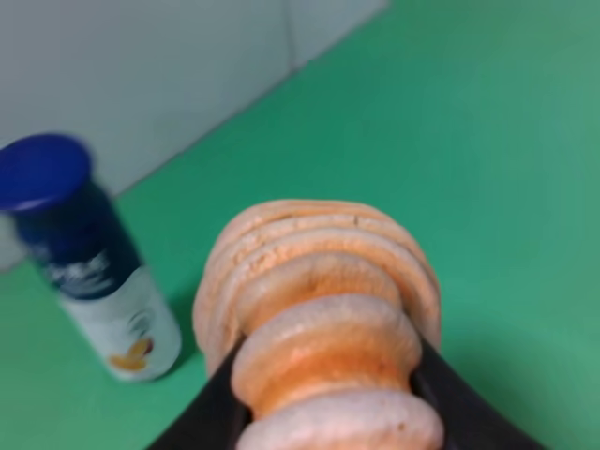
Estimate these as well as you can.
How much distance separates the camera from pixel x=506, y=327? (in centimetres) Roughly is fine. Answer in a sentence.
Seen from the camera, pixel x=506, y=327 lies at a depth of 27 cm.
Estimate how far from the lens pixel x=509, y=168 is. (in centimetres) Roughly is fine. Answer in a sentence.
Along the camera's viewing axis, pixel x=509, y=168 is 34 cm out.
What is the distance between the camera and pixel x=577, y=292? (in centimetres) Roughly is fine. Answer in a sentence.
Pixel x=577, y=292 sits 28 cm from the camera.
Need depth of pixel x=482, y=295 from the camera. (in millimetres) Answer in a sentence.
The estimated depth of pixel x=482, y=295 from the camera is 281 mm.
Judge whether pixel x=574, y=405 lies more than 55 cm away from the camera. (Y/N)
N
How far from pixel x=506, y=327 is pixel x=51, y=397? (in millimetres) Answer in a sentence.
The distance from pixel x=51, y=397 to pixel x=506, y=327 is 214 mm.
